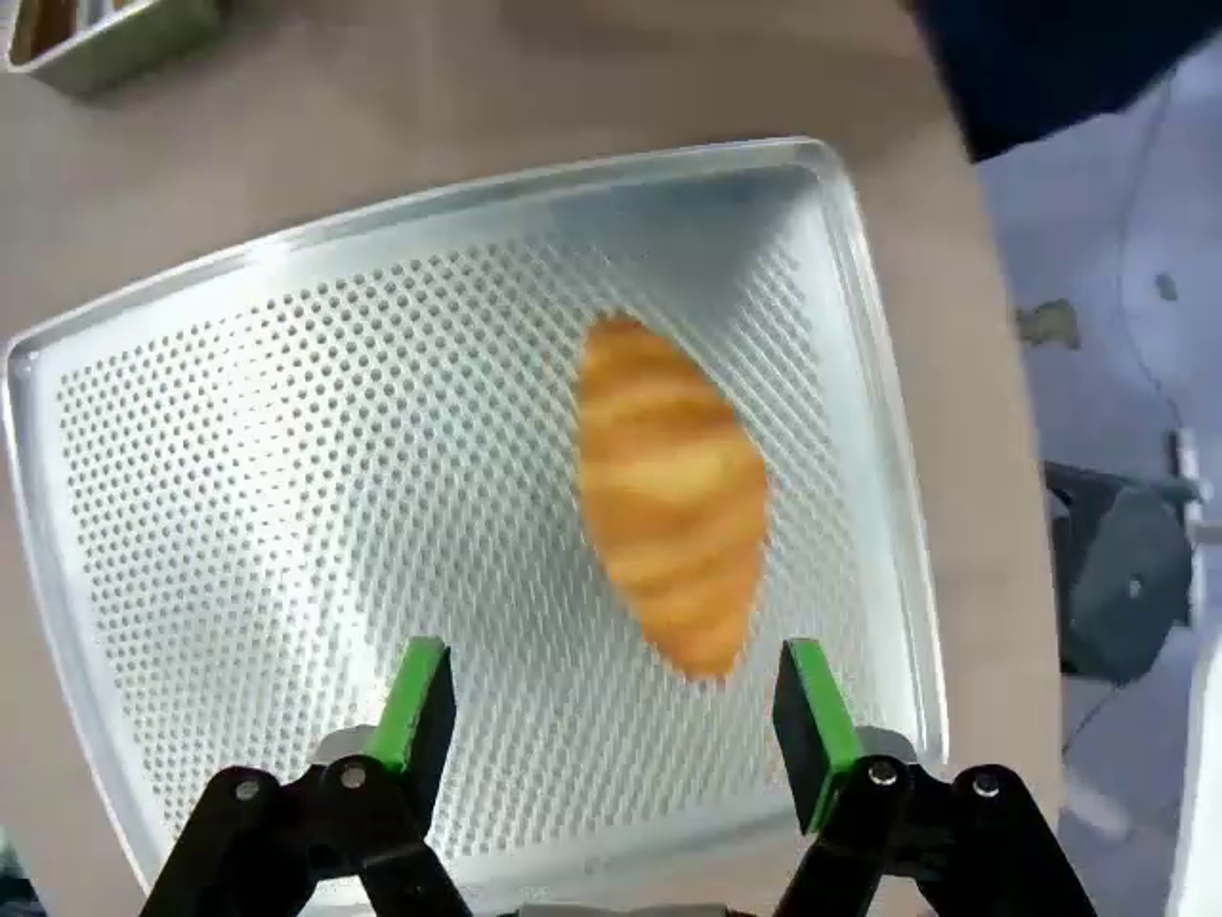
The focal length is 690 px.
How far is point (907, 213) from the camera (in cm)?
29.0
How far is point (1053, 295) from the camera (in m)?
1.27
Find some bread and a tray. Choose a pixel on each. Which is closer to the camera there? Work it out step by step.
Bread: pixel (673, 478), depth ≈ 23.0 cm
Tray: pixel (291, 453), depth ≈ 26.5 cm
Comparison: 23.0 < 26.5
Closer to the camera: bread
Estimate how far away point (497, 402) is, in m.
0.27
